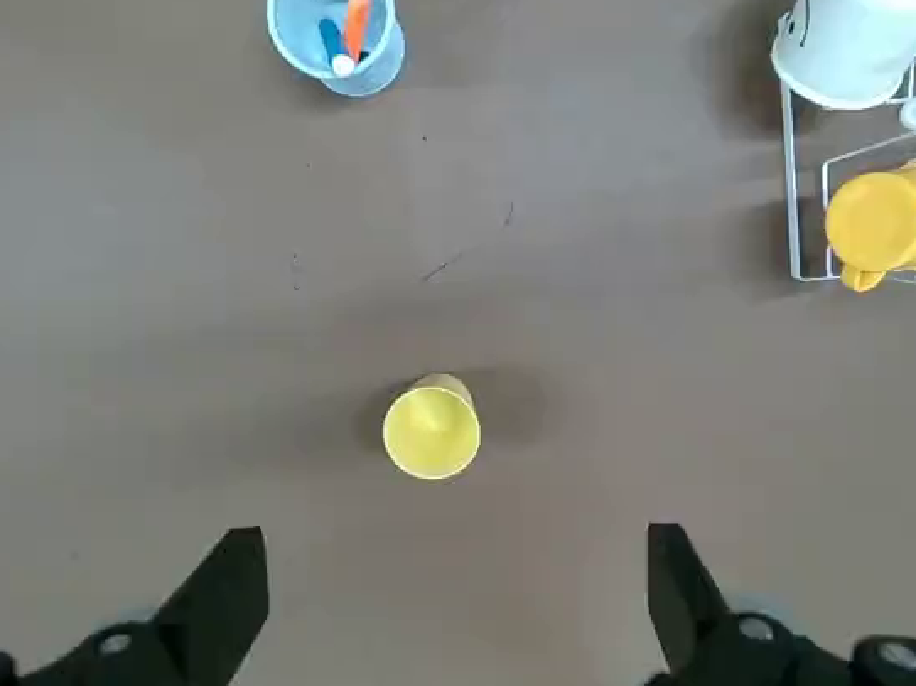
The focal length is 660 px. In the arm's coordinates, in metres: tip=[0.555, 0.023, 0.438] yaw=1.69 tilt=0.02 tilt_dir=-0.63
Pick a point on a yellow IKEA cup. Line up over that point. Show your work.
Yellow IKEA cup: pixel (910, 216)
Going straight down, the gripper lands at: (495, 299)
Gap right in the image: about 0.264 m
Gap up in the image: about 0.072 m
Image right, in the arm's axes = (cos(yaw), sin(yaw)) = (cos(1.69), sin(1.69)) = (-0.119, 0.993)
Image up, in the arm's axes = (-sin(yaw), cos(yaw)) = (-0.993, -0.119)
Move = gap right * image right + gap up * image up = 0.264 * (-0.119, 0.993) + 0.072 * (-0.993, -0.119) = (-0.103, 0.254) m
Target = tip + move = (0.555, 0.023) + (-0.103, 0.254) = (0.452, 0.277) m
Distance to move = sqrt((-0.103)^2 + 0.254^2) = 0.274 m
Lined up already (within 0.02 m)? 0.274 >= 0.02, so no
